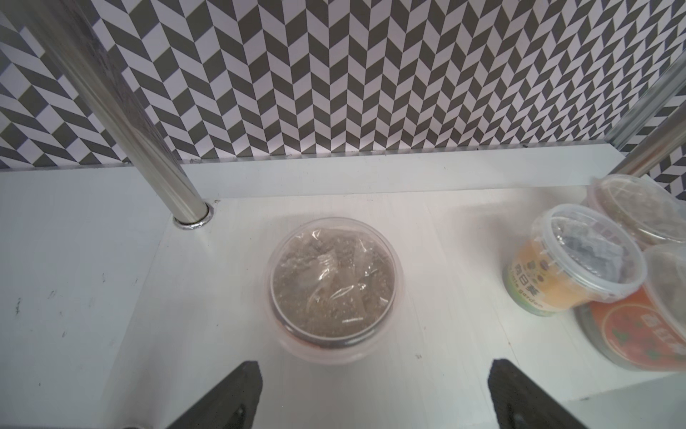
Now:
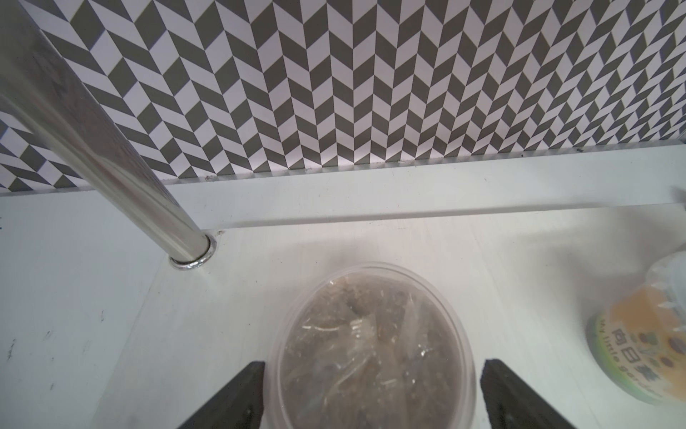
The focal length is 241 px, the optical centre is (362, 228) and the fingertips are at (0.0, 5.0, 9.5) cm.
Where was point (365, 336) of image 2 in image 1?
[331, 263]
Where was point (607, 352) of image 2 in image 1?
[512, 282]
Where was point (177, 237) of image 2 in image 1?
[184, 201]
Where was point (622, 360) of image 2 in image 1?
[520, 285]
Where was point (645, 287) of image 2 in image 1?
[531, 231]
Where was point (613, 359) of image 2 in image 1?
[515, 286]
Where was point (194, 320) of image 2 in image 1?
[200, 266]
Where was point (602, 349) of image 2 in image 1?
[510, 281]
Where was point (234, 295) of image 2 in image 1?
[232, 247]
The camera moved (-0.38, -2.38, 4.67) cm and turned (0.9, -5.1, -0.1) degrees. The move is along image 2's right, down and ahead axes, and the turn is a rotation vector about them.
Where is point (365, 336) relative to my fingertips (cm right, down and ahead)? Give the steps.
In image 1: (331, 263)
Lens distortion: small
Without the rotation = (331, 263) rotated by (-0.9, 5.1, 0.1) degrees = (353, 267)
Parallax in y = 267 - 336 = -69 px
Pixels from centre = 267 - 228 = 39 px
Depth = (focal length * move down - pixels from centre * move ahead) / parallax = (241 * (-2.38) - 39 * 4.67) / (-69) = (-573.58 - 182.13) / (-69) = -755.71 / (-69) = 11.0 cm
Right of the camera: about 0.1 cm
Down from the camera: about 4.6 cm
From the fingertips = (right, down, depth) - fingertips = (0.1, 4.6, 11.0) - (0.0, 5.0, 9.5) = (0.1, -0.4, 1.5) cm
If I closed now, would that point be between the fingertips? no
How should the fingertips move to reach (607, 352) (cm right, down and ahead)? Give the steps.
In image 1: (512, 282)
Lens distortion: small
Without the rotation = (512, 282) rotated by (-0.9, 5.1, 0.1) degrees = (544, 290)
Parallax in x = 544 - 607 = -63 px
Pixels from centre = 544 - 362 = 182 px
Depth = (focal length * move right - pixels from centre * move ahead) / parallax = (241 * (-0.38) - 182 * 4.67) / (-63) = (-91.58 - 849.94) / (-63) = -941.52 / (-63) = 14.9 cm
Right of the camera: about 15.2 cm
Down from the camera: about 7.2 cm
From the fingertips = (right, down, depth) - fingertips = (15.2, 7.2, 14.9) - (0.0, 5.0, 9.5) = (15.2, 2.2, 5.4) cm
If I closed now, would that point be between the fingertips? no
